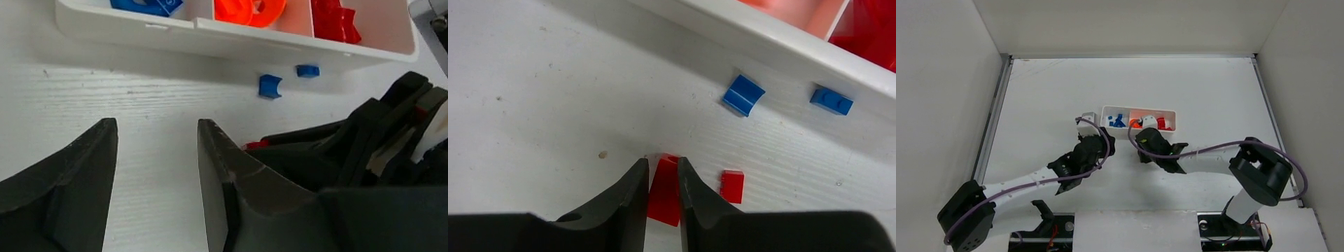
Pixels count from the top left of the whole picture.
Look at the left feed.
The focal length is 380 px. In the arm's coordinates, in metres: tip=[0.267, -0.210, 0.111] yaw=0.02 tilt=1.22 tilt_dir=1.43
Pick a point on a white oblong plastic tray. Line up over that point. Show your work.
White oblong plastic tray: pixel (127, 26)
Where the gripper would land: (102, 156)
Error right in the picture: about 0.000 m
Error up in the picture: about 0.071 m
Picture right, in the arm's axes = (cos(yaw), sin(yaw)) = (cos(0.02), sin(0.02)) = (1.000, 0.020)
Picture up, in the arm's axes = (-sin(yaw), cos(yaw)) = (-0.020, 1.000)
Move = error right * picture right + error up * picture up = 0.000 * (1.000, 0.020) + 0.071 * (-0.020, 1.000) = (-0.001, 0.071) m
Goal = tip + move = (0.267, -0.210) + (-0.001, 0.071) = (0.266, -0.139) m
Distance to move = sqrt((-0.001)^2 + 0.071^2) = 0.071 m
Lined up already (within 0.02 m)? 0.071 >= 0.02, so no
